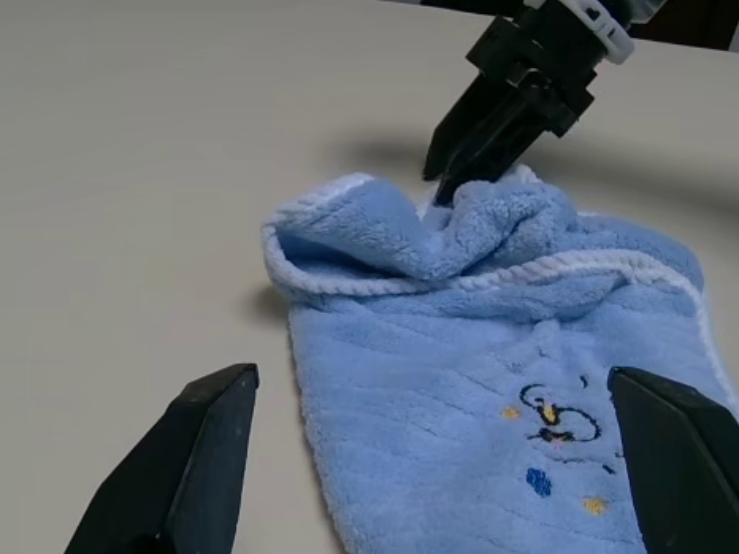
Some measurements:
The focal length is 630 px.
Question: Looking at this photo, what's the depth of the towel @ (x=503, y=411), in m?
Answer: 0.236 m.

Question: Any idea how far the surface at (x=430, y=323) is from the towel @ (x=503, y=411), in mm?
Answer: 56 mm.

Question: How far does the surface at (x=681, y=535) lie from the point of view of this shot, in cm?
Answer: 8.7 cm.

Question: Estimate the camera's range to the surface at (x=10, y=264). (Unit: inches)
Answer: 12.1 in.

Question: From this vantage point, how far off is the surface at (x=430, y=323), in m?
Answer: 0.275 m.

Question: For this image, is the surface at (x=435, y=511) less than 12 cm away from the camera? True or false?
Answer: False.

